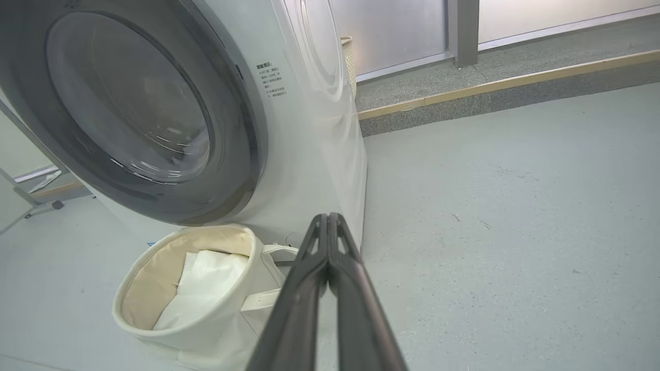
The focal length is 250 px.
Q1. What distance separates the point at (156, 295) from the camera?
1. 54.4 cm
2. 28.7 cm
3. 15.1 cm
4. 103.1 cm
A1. 1

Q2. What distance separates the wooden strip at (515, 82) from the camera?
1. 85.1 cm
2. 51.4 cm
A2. 1

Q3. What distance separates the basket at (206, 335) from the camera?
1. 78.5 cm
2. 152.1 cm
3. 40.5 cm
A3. 3

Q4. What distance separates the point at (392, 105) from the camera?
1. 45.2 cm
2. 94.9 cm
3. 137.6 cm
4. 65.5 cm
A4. 2

